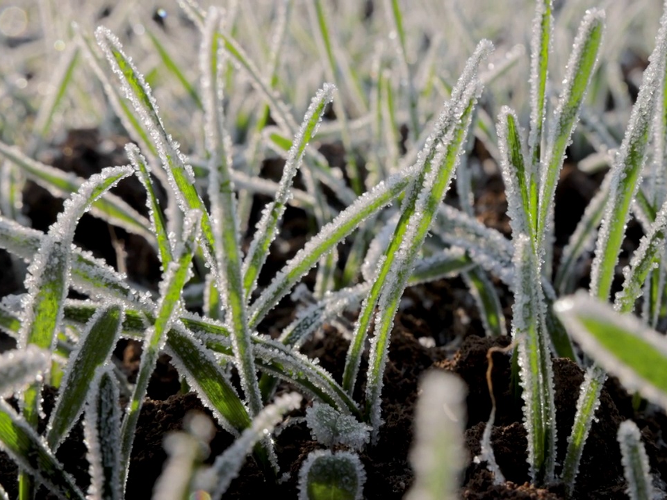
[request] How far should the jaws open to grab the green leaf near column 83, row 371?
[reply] Probably around 0.7 centimetres.
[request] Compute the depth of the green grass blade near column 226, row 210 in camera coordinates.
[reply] I'd estimate 23.1 centimetres.
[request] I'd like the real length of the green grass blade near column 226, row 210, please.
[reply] Looks like 8.5 centimetres.
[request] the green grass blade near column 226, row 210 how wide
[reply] Close to 0.5 centimetres.
